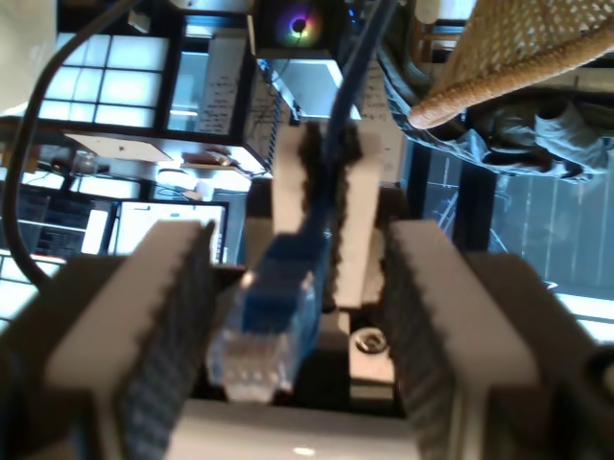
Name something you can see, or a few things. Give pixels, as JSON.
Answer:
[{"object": "translucent blue plug", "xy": [262, 336]}]

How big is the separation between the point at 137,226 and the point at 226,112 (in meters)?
0.636

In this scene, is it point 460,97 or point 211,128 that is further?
point 211,128

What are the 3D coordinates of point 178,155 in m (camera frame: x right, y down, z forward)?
(-0.396, -0.247, 1.845)

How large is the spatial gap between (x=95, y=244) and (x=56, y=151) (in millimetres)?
383

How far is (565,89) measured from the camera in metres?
1.744

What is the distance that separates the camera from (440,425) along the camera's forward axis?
0.070 m

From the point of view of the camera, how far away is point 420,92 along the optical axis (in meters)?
1.796

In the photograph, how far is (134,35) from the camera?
2513 mm

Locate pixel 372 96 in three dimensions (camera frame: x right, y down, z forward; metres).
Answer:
(0.275, -0.556, 2.362)

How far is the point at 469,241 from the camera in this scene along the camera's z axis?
2722 millimetres

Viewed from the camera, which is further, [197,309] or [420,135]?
[420,135]

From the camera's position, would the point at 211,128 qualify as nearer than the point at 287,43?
No

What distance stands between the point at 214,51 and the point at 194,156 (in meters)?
0.931

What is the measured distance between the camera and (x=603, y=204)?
293.3 cm

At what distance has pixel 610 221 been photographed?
114.80 inches

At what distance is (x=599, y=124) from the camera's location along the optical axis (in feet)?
5.645

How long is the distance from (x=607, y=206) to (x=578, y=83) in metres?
1.420
